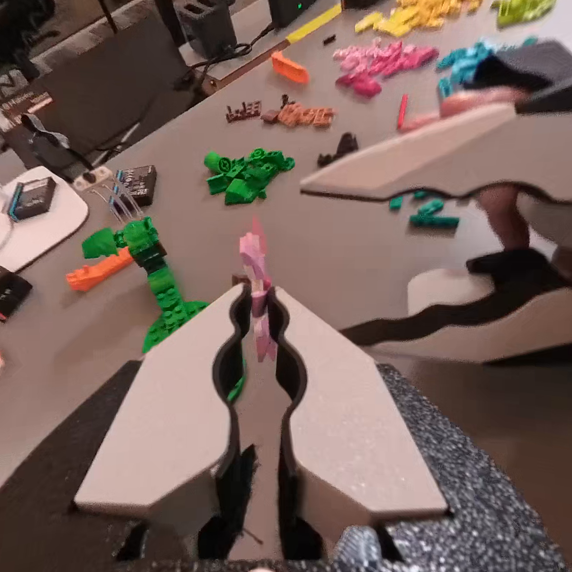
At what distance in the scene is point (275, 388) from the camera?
0.227 m

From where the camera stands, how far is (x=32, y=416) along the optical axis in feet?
0.797

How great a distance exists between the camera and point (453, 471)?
0.226 ft

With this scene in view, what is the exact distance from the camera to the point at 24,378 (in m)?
0.266

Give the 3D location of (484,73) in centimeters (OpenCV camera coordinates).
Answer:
(6.7, -7.1, 14.8)

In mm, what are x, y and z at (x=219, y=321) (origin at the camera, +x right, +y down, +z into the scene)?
(-20, 11, 109)

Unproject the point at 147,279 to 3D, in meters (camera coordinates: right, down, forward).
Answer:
(-0.116, -0.003, 0.308)

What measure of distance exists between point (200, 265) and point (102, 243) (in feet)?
0.243

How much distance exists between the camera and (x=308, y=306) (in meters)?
0.261

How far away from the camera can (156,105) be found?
20.32 inches

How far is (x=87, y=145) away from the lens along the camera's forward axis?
20.08 inches

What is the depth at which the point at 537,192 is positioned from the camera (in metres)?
0.136

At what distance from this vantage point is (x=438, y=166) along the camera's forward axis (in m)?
0.127

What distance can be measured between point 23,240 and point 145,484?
1.312 feet
